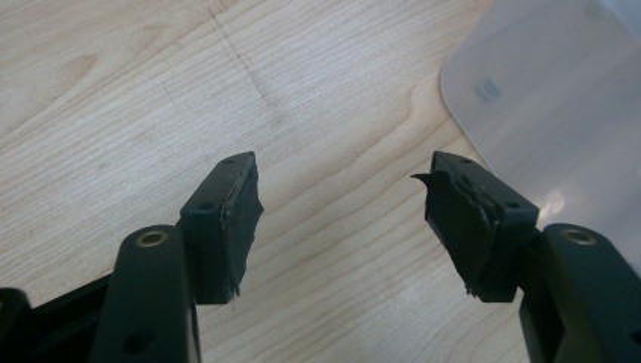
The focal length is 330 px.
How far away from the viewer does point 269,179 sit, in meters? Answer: About 0.159 meters
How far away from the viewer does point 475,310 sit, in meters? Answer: About 0.157 meters
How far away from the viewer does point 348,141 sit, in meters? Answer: About 0.167 meters
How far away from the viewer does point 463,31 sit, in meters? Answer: About 0.186 meters
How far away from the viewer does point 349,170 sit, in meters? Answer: About 0.164 meters
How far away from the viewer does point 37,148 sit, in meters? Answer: About 0.152 meters
